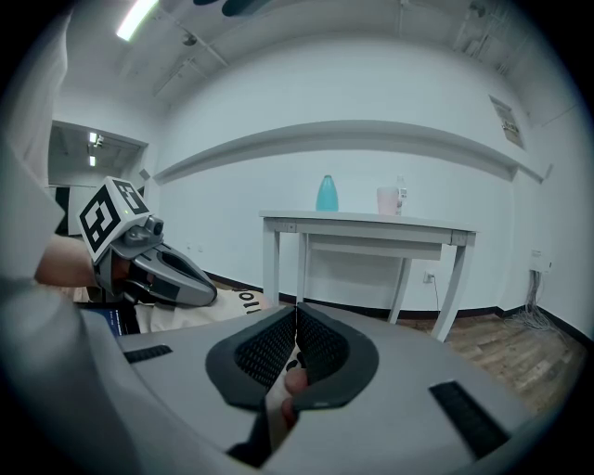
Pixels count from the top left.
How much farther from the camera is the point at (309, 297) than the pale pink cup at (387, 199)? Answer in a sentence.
In this image, the point at (309, 297) is behind the pale pink cup at (387, 199) by roughly 74.0 cm.
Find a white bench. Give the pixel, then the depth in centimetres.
(371, 222), 41.3 cm
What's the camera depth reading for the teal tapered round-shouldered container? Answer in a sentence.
The camera depth at the teal tapered round-shouldered container is 46.9 cm.
